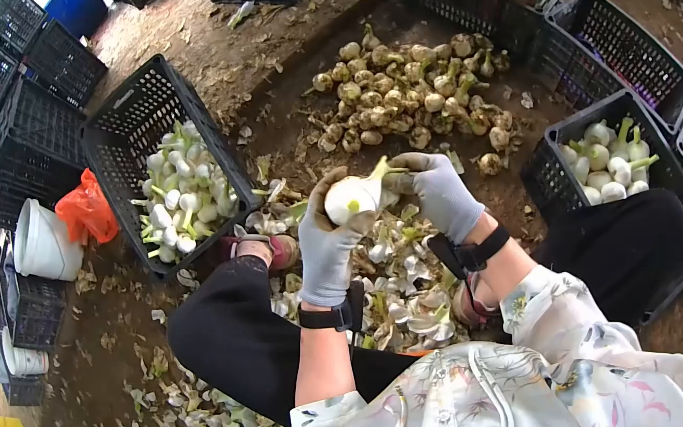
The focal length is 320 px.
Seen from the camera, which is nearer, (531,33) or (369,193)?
(369,193)

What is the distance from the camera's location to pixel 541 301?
29.0 centimetres

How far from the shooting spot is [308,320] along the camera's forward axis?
367 millimetres

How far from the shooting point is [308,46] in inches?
33.20

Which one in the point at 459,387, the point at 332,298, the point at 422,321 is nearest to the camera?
the point at 459,387

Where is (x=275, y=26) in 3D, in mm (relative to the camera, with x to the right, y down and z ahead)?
(-223, -575, 862)

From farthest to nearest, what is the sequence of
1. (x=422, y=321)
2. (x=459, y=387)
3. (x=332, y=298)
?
1. (x=422, y=321)
2. (x=332, y=298)
3. (x=459, y=387)

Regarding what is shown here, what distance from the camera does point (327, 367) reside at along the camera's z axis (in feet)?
1.163

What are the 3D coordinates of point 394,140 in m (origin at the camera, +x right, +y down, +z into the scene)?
(0.146, -0.202, 0.857)

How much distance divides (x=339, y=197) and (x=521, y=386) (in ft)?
0.912

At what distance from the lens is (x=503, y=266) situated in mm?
328

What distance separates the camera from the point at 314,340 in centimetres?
36.5

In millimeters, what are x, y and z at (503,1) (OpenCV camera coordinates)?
(409, -556, 618)

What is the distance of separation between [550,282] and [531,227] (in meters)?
0.442

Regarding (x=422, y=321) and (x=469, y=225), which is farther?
(x=422, y=321)

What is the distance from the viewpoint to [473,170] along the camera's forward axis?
763 millimetres

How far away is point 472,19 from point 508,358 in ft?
2.947

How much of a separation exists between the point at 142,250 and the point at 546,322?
2.529 ft

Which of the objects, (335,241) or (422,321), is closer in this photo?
(335,241)

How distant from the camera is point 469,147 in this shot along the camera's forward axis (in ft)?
2.500

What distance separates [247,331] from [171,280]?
62.1 cm

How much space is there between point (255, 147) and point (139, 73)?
1.338 ft

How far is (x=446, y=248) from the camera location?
0.398m
